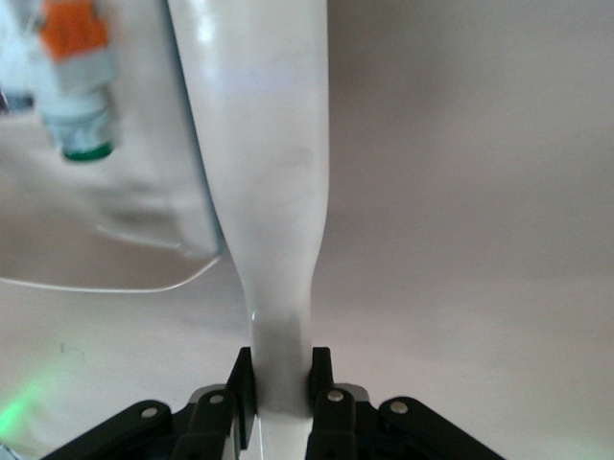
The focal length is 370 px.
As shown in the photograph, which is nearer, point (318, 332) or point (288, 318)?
point (288, 318)

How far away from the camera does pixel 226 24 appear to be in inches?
4.41

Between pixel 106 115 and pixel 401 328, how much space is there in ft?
0.724

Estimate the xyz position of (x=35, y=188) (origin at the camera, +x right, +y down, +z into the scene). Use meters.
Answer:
(-0.177, -0.028, 0.238)

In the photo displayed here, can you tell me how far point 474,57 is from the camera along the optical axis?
148 mm

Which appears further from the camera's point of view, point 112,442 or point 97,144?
point 97,144

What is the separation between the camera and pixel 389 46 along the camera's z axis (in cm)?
15.3

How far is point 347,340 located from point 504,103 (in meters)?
0.187

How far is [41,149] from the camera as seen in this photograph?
21.9 cm

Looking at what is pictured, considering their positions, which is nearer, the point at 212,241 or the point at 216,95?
the point at 216,95

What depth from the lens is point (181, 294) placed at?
0.278 metres

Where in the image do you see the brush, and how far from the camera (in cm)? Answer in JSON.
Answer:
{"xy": [260, 143], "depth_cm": 12.4}

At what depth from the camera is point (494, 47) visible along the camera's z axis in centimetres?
14.5

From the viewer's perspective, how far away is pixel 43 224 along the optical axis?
9.56 inches

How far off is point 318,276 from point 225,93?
147 millimetres

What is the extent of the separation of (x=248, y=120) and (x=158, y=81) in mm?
89

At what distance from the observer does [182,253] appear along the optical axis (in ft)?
0.793

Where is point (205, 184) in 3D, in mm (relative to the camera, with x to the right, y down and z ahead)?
(-59, -27, 210)
